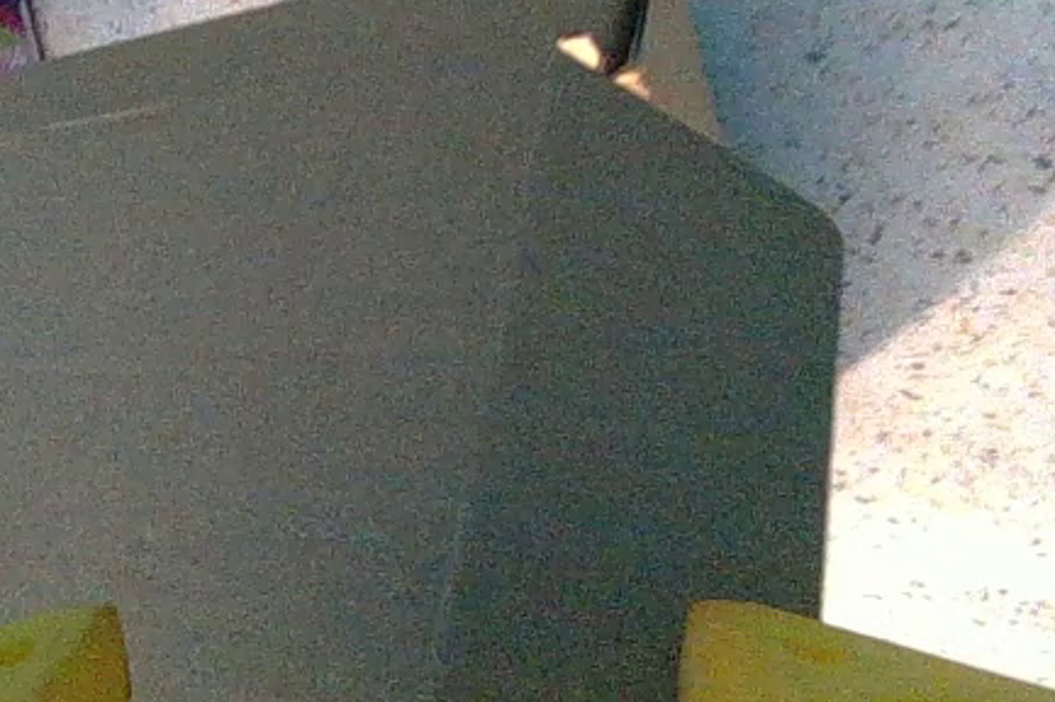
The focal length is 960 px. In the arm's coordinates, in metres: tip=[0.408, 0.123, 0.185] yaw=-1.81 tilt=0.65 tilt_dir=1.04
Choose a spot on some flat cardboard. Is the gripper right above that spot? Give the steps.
Flat cardboard: pixel (288, 335)
Where the gripper would land: (433, 624)
Error right in the image ~ -0.037 m
Error up in the image ~ 0.019 m
Image right, in the arm's axes = (cos(yaw), sin(yaw)) = (cos(-1.81), sin(-1.81)) = (-0.237, -0.972)
Image up, in the arm's axes = (-sin(yaw), cos(yaw)) = (0.972, -0.237)
Move = error right * image right + error up * image up = -0.037 * (-0.237, -0.972) + 0.019 * (0.972, -0.237) = (0.027, 0.031) m
Goal = tip + move = (0.408, 0.123) + (0.027, 0.031) = (0.435, 0.154) m
Distance to move = sqrt(0.027**2 + 0.031**2) = 0.041 m
Lined up (within 0.02 m)? 0.041 >= 0.02, so no
